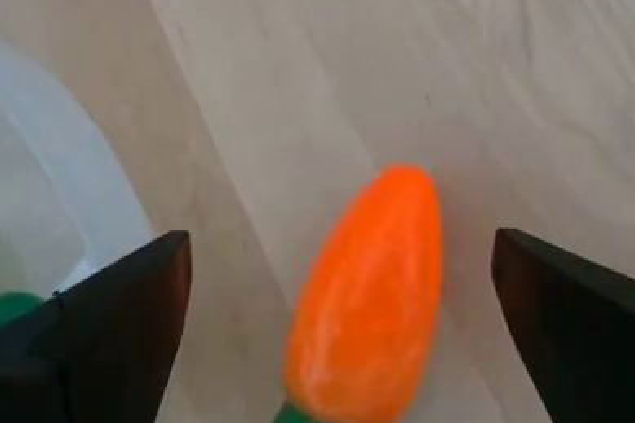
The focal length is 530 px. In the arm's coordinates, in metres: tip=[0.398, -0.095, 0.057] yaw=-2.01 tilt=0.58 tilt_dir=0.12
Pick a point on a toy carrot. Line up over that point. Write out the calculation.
Toy carrot: at (364, 316)
Spot straight below the gripper: (368, 245)
Error right in the picture ≈ -0.001 m
Error up in the picture ≈ -0.018 m
Picture right, in the arm's axes = (cos(yaw), sin(yaw)) = (cos(-2.01), sin(-2.01)) = (-0.425, -0.905)
Picture up, in the arm's axes = (-sin(yaw), cos(yaw)) = (0.905, -0.425)
Move = error right × picture right + error up × picture up = -0.001 × (-0.425, -0.905) + (-0.018) × (0.905, -0.425) = (-0.016, 0.009) m
Target = tip + move = (0.398, -0.095) + (-0.016, 0.009) = (0.382, -0.086) m
Length of the move = √((-0.016)² + 0.009²) = 0.018 m
Lined up to begin with (within 0.02 m)? 0.018 < 0.02, so yes
